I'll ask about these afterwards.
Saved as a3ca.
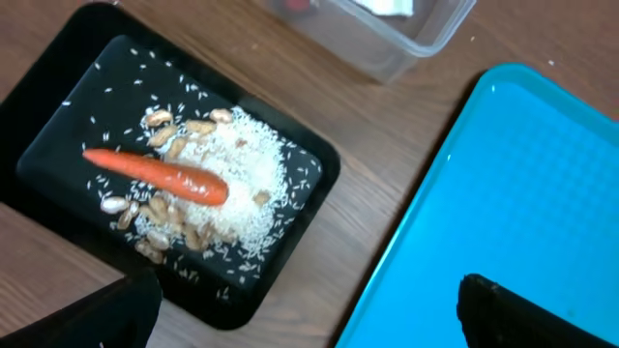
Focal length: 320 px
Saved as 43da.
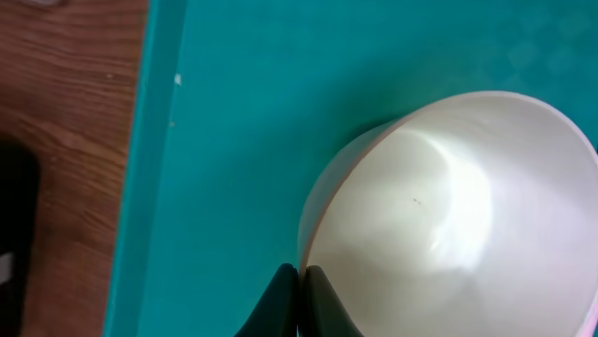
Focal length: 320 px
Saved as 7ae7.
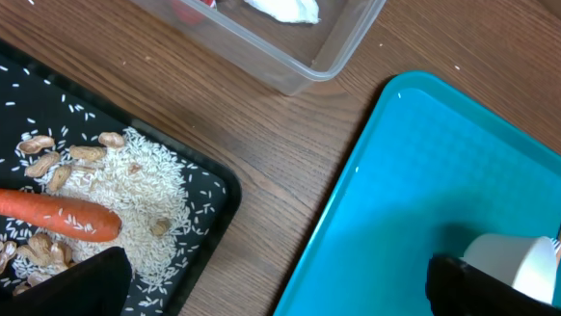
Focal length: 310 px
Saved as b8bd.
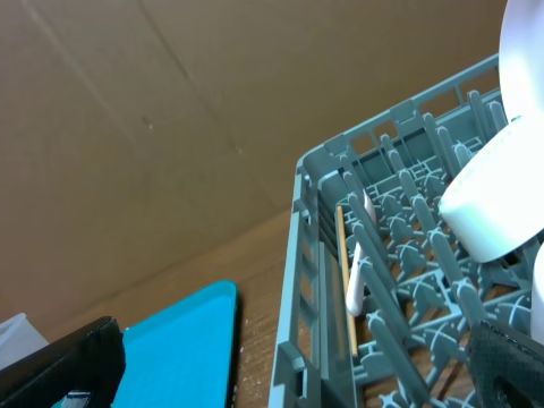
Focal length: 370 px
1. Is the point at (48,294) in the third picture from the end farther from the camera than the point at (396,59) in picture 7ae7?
no
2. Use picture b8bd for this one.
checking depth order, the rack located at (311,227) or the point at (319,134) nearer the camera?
the rack located at (311,227)
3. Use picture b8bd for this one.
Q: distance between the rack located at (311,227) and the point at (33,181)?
53.8 cm
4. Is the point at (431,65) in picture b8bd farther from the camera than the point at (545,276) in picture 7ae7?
yes
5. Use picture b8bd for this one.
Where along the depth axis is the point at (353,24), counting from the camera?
51.9 cm
